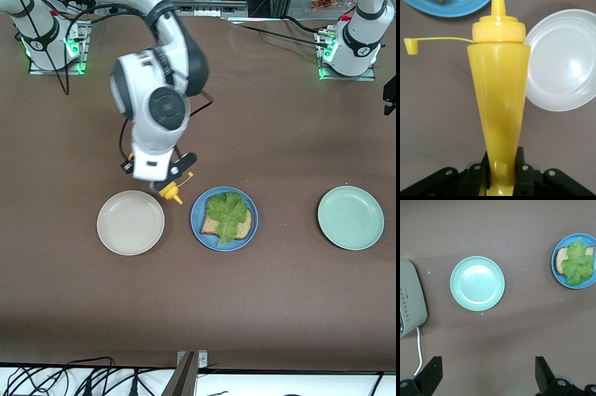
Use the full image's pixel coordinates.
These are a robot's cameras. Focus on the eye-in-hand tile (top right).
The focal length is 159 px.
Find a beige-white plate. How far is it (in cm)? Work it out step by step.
Position in the image: (570, 61)
Edge pixels: (569, 9), (572, 109)
Size in the image = √((572 − 569)² + (109 − 9)²) = 100 px
Actual size ≈ 19.6 cm
Depth = focal length × actual size / size in the image = 159 × 19.6 / 100 = 31.2 cm
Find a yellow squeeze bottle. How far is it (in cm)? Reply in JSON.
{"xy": [499, 102], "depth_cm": 9.7}
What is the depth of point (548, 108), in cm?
34.1
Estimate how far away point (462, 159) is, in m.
0.408
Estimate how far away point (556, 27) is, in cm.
28.1
